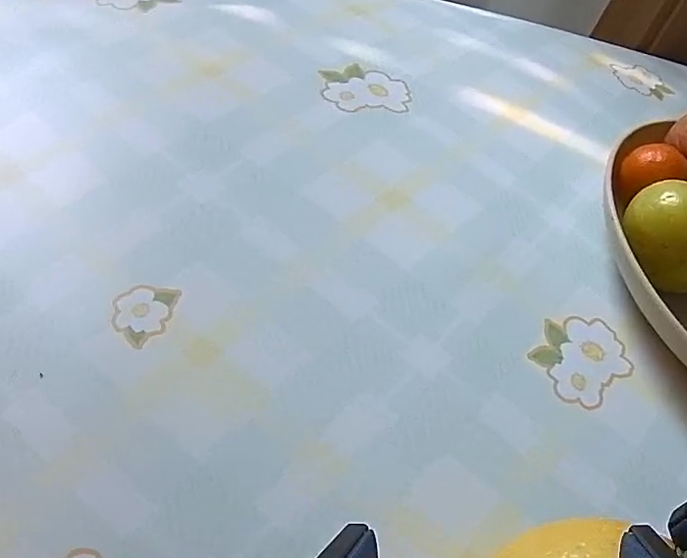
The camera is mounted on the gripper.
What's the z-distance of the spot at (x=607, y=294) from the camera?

293 mm.

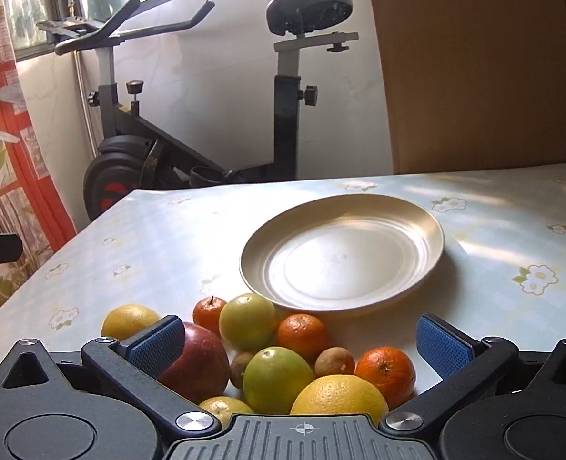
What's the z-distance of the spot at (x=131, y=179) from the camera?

1062 mm.

